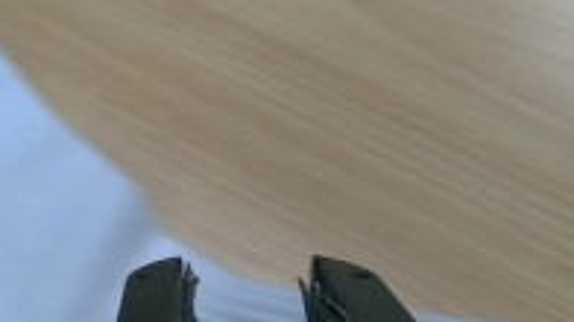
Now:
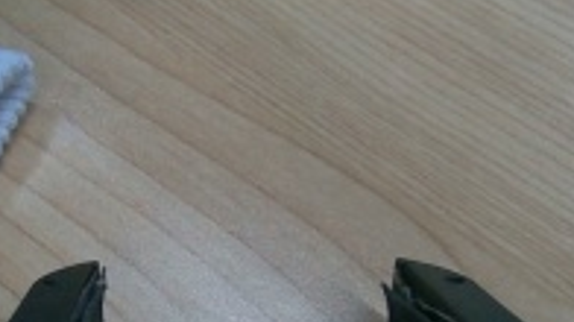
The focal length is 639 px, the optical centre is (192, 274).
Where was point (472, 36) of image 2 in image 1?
[174, 95]
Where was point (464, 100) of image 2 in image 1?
[164, 153]
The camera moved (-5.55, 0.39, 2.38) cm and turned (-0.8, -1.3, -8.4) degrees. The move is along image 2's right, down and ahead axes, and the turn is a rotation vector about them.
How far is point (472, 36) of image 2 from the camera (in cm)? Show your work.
Match in image 1: (174, 95)
Lens distortion: small
With the camera's turn undone = (174, 95) rotated by (0.8, 1.3, 8.4) degrees = (216, 86)
Parallax in x = 216 − 472 = -256 px
Pixels from centre = 216 − 192 = 24 px
Depth = (focal length × move right − pixels from centre × move ahead) / parallax = (639 × (-5.55) − 24 × 2.38) / (-256) = (-3546.45 − 57.12) / (-256) = -3603.57 / (-256) = 14.1 cm
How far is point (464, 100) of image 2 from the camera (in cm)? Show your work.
Match in image 1: (164, 153)
Lens distortion: small
With the camera's turn undone = (164, 153) rotated by (0.8, 1.3, 8.4) degrees = (197, 142)
Parallax in x = 197 − 464 = -267 px
Pixels from centre = 197 − 192 = 5 px
Depth = (focal length × move right − pixels from centre × move ahead) / parallax = (639 × (-5.55) − 5 × 2.38) / (-267) = (-3546.45 − 11.9) / (-267) = -3558.35 / (-267) = 13.3 cm
